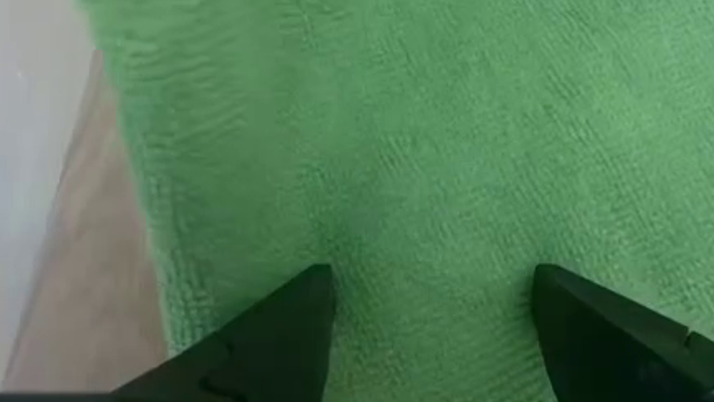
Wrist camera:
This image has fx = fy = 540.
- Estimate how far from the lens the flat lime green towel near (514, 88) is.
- The camera is 0.114 m from the flat lime green towel near (514, 88).
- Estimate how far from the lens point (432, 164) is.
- The camera is 0.112 m from point (432, 164).
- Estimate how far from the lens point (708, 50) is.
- The camera is 0.113 m from point (708, 50).
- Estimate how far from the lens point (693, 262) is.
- The camera is 0.103 m from point (693, 262).
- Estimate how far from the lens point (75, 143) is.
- The camera is 0.122 m from point (75, 143).
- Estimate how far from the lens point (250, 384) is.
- The camera is 0.062 m from point (250, 384).
